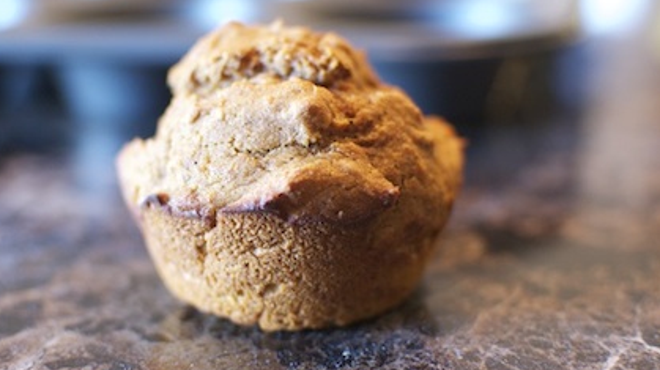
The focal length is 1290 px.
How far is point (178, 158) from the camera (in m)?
0.282
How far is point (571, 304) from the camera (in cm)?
30.0
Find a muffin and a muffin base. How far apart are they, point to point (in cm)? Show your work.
Muffin: pixel (290, 180), depth ≈ 26.7 cm
Muffin base: pixel (289, 265), depth ≈ 27.8 cm
Offset across the image ≈ 1.8 cm
Depth offset = 27.8 - 26.7 = 1.1 cm
Straight-line distance = sqrt(offset across the image^2 + depth offset^2) = sqrt(1.8^2 + 1.1^2) = 2.1 cm
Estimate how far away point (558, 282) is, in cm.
31.3
